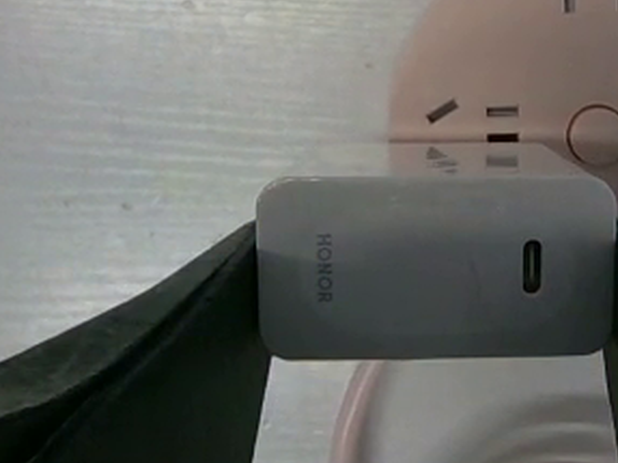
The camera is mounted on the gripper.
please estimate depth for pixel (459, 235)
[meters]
0.129 meters from the camera.
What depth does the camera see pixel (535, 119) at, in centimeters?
Its depth is about 19.0 centimeters.
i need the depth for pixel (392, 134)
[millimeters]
224 millimeters from the camera.
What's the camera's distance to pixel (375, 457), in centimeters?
Depth: 24.7 centimeters.
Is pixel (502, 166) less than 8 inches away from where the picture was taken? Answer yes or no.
yes
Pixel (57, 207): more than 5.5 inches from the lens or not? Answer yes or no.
yes
